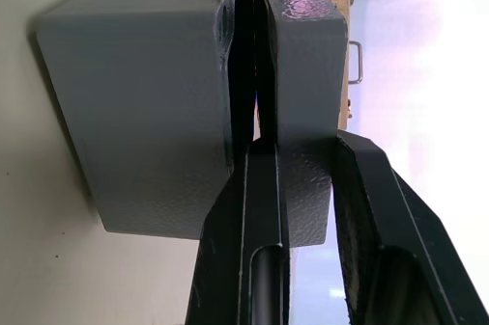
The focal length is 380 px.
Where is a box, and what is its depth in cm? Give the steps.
Pixel: (146, 84)
Opposite edges: (50, 83), (229, 97)
Size in pixels = √((229 − 50)² + (97 − 83)²) = 180 px
Real size ≈ 4.1 cm
Distance from the camera = focal length × real size ÷ size in pixels = 380 × 4.1 ÷ 180 = 8.7 cm
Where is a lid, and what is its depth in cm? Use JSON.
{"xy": [296, 45], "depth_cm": 7.9}
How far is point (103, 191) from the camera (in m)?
0.10
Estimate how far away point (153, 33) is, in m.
0.08
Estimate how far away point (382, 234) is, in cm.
6.2
